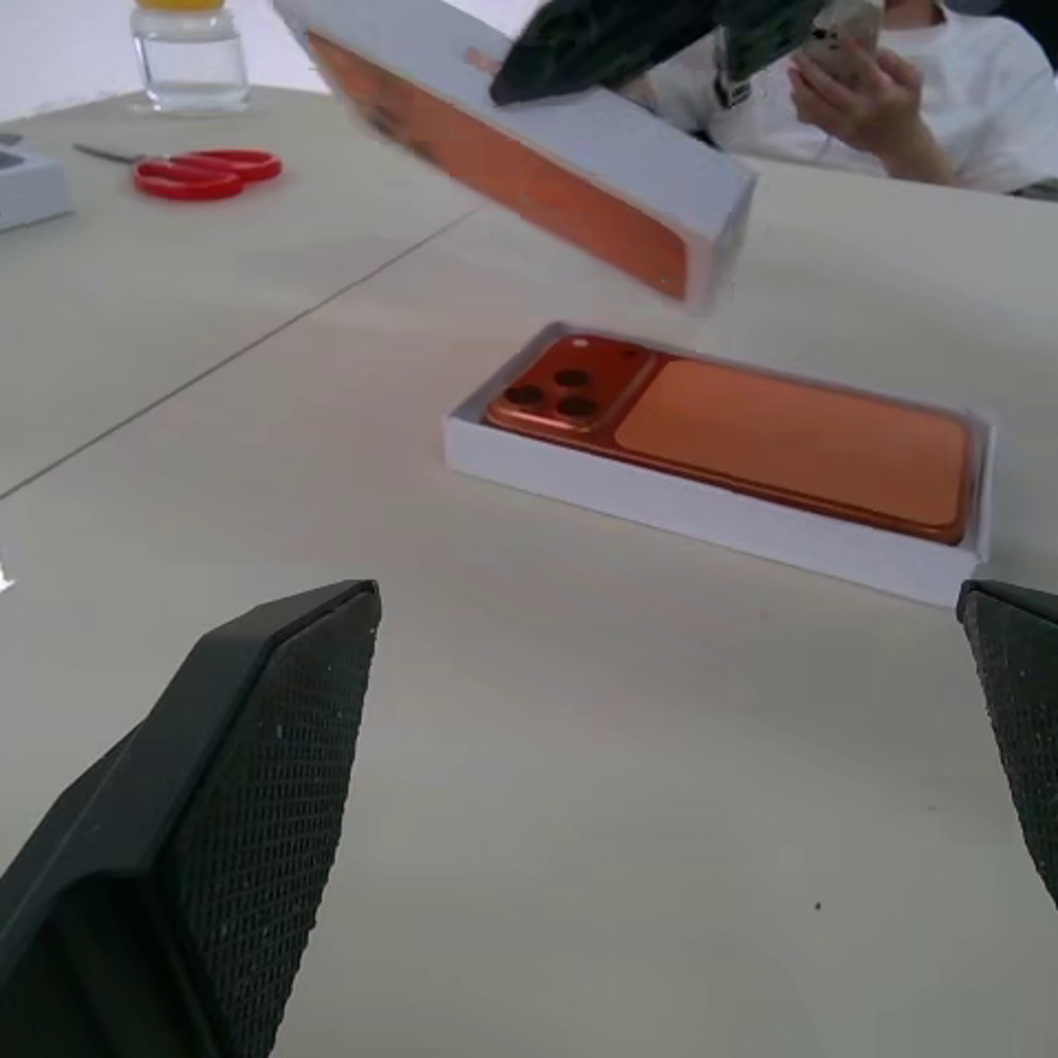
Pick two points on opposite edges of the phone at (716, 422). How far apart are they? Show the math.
Actual span ~ 15.5 cm
Opposite edges: (521, 375), (971, 484)
Apparent span = sqrt((971 - 521)**2 + (484 - 375)**2) = 463 px
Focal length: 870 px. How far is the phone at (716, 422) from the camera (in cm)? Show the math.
Distance = focal length * actual span / apparent span = 870 * 15.5 / 463 = 29.1 cm
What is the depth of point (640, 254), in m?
0.266
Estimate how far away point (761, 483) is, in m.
0.266
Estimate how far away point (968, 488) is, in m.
0.270
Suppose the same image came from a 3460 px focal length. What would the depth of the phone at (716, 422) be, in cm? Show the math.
Distance = focal length * actual span / apparent span = 3460 * 15.5 / 463 = 115.8 cm
